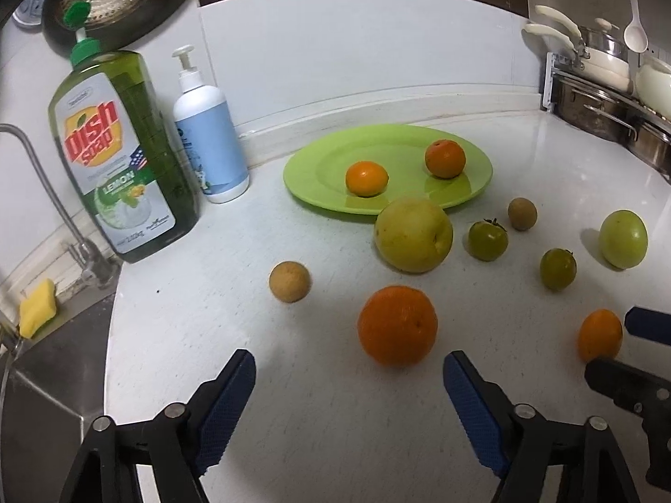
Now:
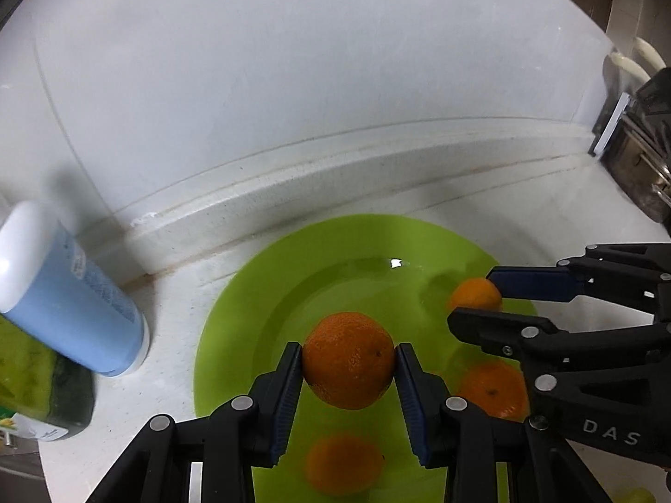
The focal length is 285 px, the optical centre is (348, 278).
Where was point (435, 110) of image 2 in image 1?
[403, 81]
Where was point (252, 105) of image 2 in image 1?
[309, 78]
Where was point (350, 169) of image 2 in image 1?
[361, 111]
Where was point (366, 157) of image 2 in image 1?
[368, 105]
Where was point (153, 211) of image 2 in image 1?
[254, 129]
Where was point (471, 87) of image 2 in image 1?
[422, 67]
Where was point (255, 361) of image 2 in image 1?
[318, 169]
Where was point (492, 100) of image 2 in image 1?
[439, 73]
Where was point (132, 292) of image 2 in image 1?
hidden
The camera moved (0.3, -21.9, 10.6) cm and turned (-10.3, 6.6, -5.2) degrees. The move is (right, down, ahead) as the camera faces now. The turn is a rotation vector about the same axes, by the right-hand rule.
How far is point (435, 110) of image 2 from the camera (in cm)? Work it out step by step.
Same point in image 1: (403, 81)
Lens distortion: too large to triangulate
Depth by eye ≈ 21.2 cm
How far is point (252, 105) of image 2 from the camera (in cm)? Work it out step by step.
Same point in image 1: (309, 78)
Lens distortion: too large to triangulate
Depth by eye ≈ 14.9 cm
